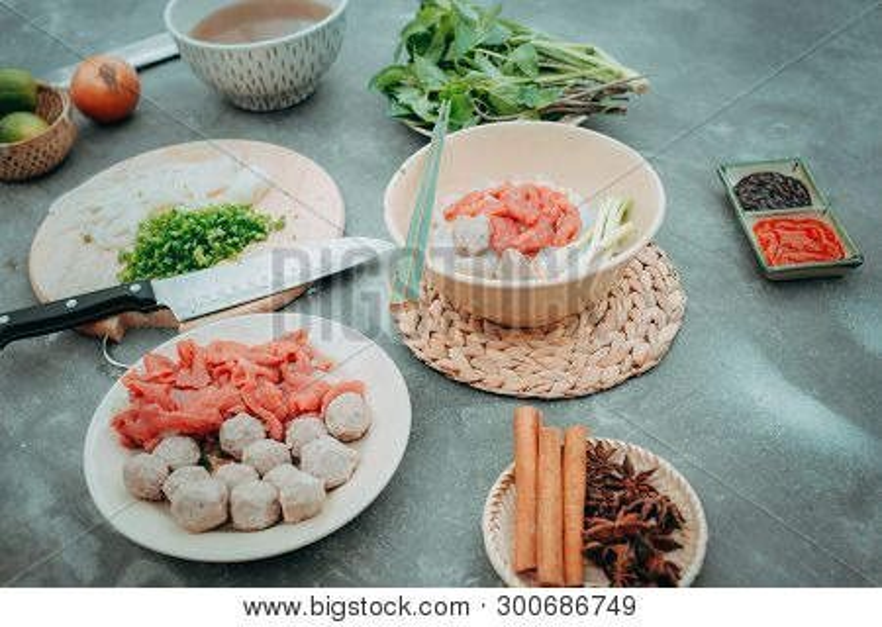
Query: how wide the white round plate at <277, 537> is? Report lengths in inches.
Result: 8.9 inches.
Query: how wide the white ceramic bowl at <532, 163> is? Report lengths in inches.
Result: 8.9 inches.
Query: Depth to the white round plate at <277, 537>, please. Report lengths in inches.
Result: 33.3 inches.
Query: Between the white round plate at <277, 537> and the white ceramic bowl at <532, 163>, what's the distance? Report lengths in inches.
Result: 15.9 inches.
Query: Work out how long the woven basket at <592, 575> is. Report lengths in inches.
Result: 5.8 inches.
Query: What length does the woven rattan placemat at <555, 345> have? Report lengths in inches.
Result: 8.1 inches.
